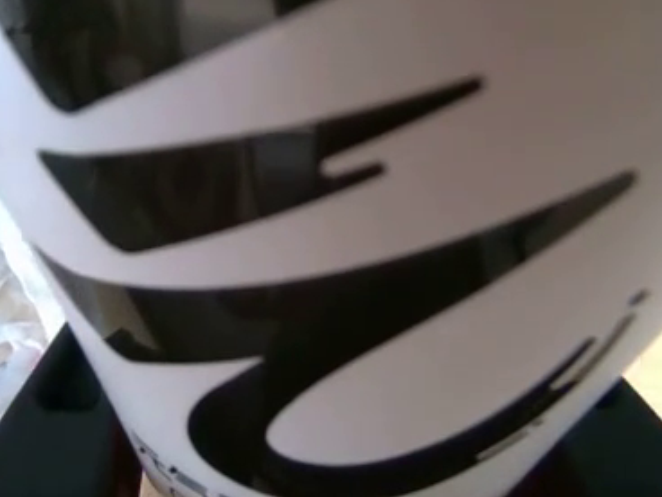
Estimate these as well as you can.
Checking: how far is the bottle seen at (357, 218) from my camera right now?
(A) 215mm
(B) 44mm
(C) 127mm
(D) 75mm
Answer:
B
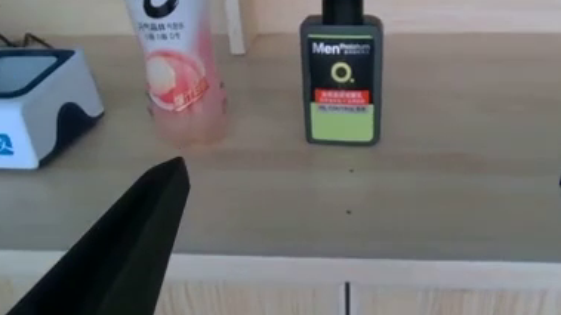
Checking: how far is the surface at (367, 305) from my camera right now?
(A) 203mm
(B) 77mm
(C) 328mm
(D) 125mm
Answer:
C
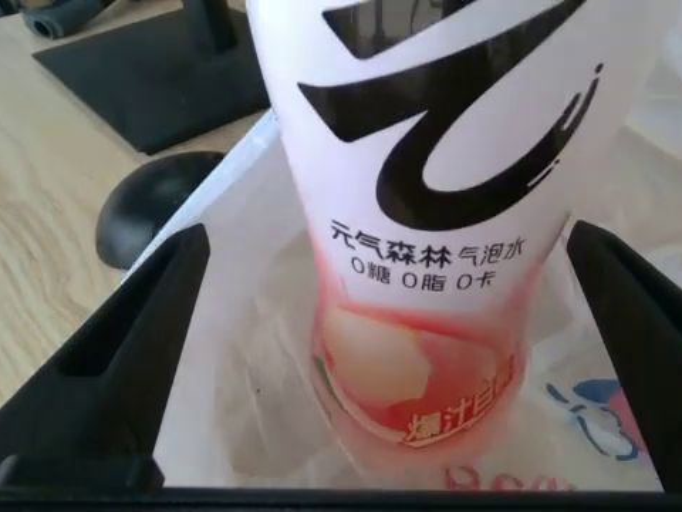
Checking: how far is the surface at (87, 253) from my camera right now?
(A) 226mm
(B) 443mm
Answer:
A
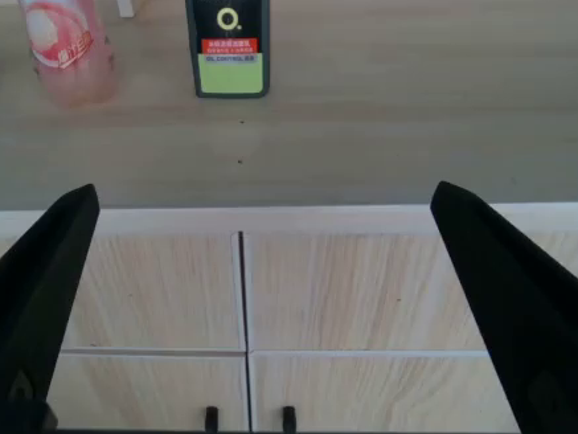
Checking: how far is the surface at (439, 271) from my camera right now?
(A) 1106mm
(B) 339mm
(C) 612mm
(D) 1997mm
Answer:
B
